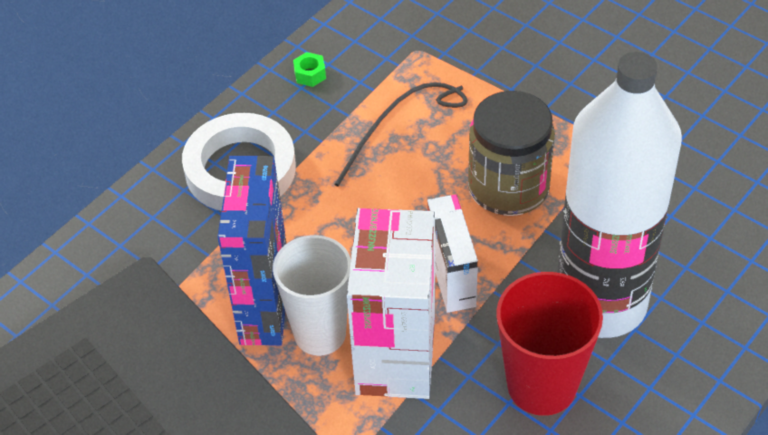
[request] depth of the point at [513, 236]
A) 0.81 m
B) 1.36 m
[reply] B)
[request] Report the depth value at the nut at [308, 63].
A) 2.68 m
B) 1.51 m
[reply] B)
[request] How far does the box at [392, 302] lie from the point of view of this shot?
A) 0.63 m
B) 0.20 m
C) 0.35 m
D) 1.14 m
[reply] D)
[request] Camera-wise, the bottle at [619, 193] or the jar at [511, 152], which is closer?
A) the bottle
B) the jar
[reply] A)
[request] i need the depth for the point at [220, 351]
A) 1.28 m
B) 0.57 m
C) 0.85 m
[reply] A)
